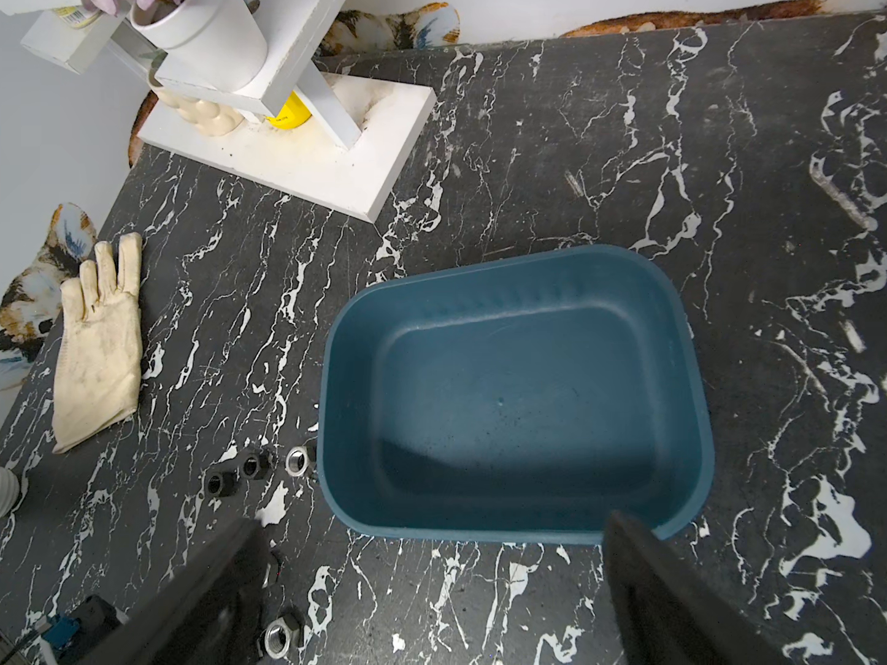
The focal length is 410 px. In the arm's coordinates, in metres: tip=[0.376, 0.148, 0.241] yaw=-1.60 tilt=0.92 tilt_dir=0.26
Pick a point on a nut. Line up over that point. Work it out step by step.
Nut: at (283, 632)
Where the gripper would land: (547, 507)
Error right in the picture ~ -0.215 m
Error up in the picture ~ -0.088 m
Picture right, in the arm's axes = (cos(yaw), sin(yaw)) = (cos(-1.60), sin(-1.60)) = (-0.029, -1.000)
Picture up, in the arm's axes = (-sin(yaw), cos(yaw)) = (1.000, -0.029)
Move = error right * picture right + error up * picture up = -0.215 * (-0.029, -1.000) + (-0.088) * (1.000, -0.029) = (-0.082, 0.218) m
New position = tip + move = (0.376, 0.148) + (-0.082, 0.218) = (0.294, 0.366) m
Distance to move = sqrt((-0.082)**2 + 0.218**2) = 0.233 m
Lined up already (within 0.02 m)? 0.233 >= 0.02, so no
